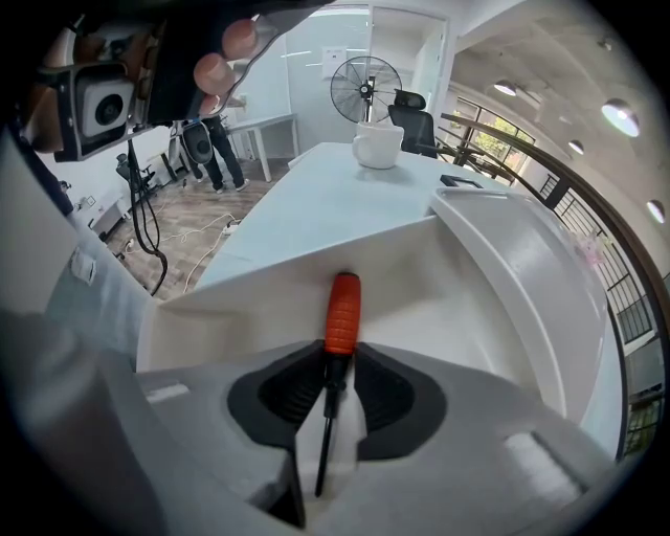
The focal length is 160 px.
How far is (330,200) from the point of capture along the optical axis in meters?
0.246

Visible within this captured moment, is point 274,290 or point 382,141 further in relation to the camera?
point 382,141

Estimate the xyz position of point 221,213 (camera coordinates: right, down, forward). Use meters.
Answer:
(-1.243, -0.543, 1.430)

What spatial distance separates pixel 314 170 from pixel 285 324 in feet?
1.052

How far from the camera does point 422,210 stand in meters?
0.235

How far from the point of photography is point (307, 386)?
0.082m

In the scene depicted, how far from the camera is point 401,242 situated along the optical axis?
11.4 centimetres

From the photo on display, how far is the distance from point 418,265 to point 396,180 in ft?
0.773

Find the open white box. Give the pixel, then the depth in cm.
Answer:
(440, 303), 12.8 cm

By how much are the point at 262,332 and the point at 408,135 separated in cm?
167.3

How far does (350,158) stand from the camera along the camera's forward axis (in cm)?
36.2

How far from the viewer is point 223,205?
151.1 cm

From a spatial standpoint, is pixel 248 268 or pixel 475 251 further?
pixel 248 268

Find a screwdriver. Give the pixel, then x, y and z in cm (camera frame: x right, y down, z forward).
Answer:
(342, 310), at (0.4, 3.4, 11.1)

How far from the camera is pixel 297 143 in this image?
91.11 inches

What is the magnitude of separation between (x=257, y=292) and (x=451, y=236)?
150 mm

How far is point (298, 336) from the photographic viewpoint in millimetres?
124

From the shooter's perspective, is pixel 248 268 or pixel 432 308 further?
pixel 248 268

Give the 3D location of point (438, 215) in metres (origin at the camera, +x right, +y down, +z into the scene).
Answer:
(0.072, -0.035, 0.099)
